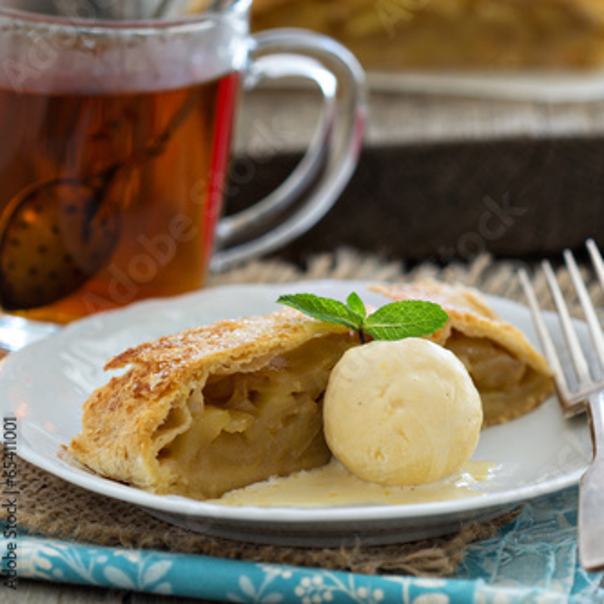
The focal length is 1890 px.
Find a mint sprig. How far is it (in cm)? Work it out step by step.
Pixel: (376, 321)
Endpoints: (278, 302), (445, 323)
Apparent size = √((445 - 278)² + (323 - 302)²) = 168 px
True size ≈ 5.1 cm
Depth = focal length × true size / apparent size = 1890 × 5.1 / 168 = 57.4 cm
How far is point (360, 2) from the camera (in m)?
0.90
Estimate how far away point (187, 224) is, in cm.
68.4
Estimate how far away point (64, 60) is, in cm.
63.2
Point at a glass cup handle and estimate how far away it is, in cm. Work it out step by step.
Pixel: (318, 155)
Endpoints: (267, 253), (331, 38)
Apparent size = √((331 - 267)² + (253 - 38)²) = 224 px
True size ≈ 8.7 cm
Depth = focal length × true size / apparent size = 1890 × 8.7 / 224 = 73.4 cm
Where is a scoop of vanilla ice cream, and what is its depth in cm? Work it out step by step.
Pixel: (401, 412)
Endpoints: (323, 399), (479, 425)
Apparent size = √((479 - 323)² + (425 - 399)²) = 158 px
True size ≈ 4.6 cm
Depth = focal length × true size / apparent size = 1890 × 4.6 / 158 = 55.0 cm
